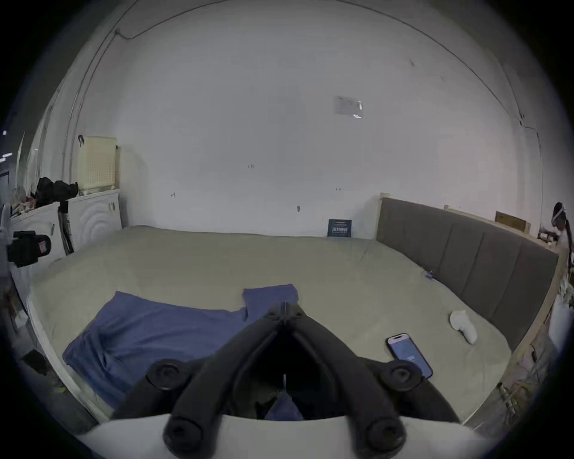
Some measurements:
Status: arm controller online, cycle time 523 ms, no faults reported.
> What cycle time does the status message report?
523 ms
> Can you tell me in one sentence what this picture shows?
A dark gripper reaches over a bed with a padded headboard, where a blue garment, a phone and a small white object lie, with a plain white wall behind.
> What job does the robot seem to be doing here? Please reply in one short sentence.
It seems to be handling a piece of clothing on a bed, perhaps to fold it.
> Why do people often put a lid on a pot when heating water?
A lid traps heat so the water boils faster.
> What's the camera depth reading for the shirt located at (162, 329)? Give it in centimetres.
29.4 cm
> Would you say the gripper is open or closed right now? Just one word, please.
Closed
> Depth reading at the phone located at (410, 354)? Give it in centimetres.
25.5 cm
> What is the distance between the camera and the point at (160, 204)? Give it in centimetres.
114.6 cm
